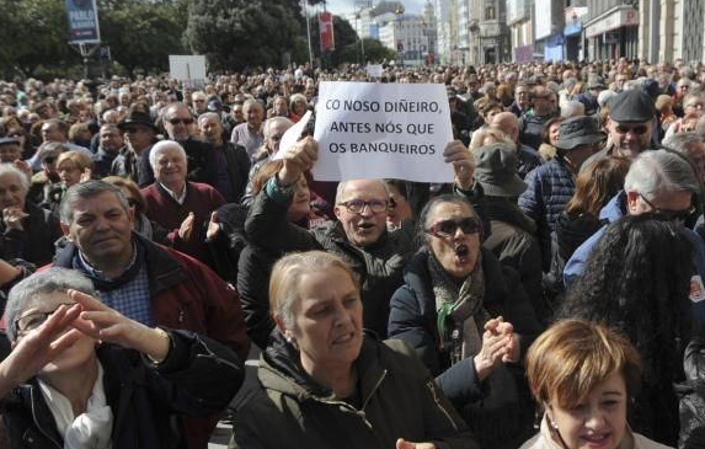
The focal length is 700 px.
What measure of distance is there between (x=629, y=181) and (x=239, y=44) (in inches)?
1807

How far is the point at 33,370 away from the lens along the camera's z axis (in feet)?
7.00

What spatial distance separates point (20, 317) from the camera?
2343 mm

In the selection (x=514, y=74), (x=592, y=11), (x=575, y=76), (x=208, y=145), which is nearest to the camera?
(x=208, y=145)

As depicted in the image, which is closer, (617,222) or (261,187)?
(617,222)

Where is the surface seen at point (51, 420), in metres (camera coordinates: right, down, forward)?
(-0.95, 0.62, 2.28)

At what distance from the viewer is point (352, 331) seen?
7.36 ft

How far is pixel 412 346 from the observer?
2.85 meters

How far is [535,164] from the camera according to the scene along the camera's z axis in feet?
20.0

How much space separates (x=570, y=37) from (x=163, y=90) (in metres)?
45.5

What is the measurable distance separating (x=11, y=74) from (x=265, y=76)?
22544 mm

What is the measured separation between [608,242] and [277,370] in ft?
4.38

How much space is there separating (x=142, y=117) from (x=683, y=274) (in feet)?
17.9

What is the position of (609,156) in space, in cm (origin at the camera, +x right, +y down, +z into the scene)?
(152, -40, 408)

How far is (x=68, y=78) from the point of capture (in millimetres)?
40035

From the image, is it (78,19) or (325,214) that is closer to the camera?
(325,214)

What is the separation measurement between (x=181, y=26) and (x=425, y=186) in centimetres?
4616

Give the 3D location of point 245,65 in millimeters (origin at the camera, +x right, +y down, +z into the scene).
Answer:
(-7090, -10603, 47369)

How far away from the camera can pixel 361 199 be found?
3.51 metres

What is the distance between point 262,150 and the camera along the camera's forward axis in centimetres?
640

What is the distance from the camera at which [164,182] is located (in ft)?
16.9

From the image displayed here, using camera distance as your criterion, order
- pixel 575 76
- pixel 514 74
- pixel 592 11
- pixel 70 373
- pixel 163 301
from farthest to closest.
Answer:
pixel 592 11
pixel 514 74
pixel 575 76
pixel 163 301
pixel 70 373

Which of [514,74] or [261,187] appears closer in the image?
[261,187]
